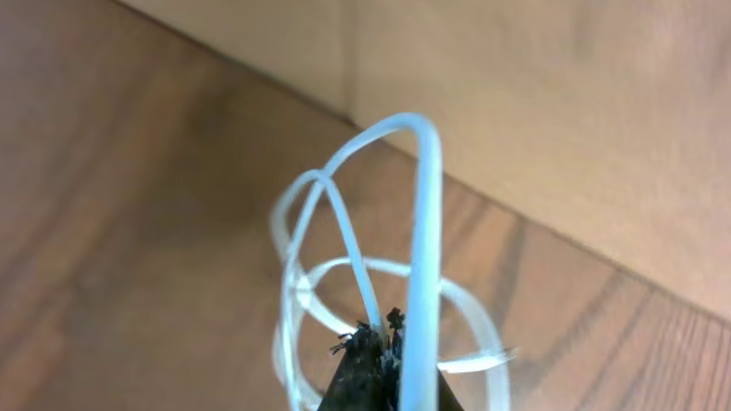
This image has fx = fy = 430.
**Question:** What's the z-distance of the point at (x=491, y=176) from the camera? Roughly is fine.
**Answer:** 226 mm

**Question:** Would the point at (x=511, y=166) be farther from the viewpoint than the point at (x=199, y=126)? Return a boolean.
**Answer:** false

**Question:** Estimate how far from the lens the point at (x=587, y=312) is. Roughly is fine.
**Answer:** 232 mm

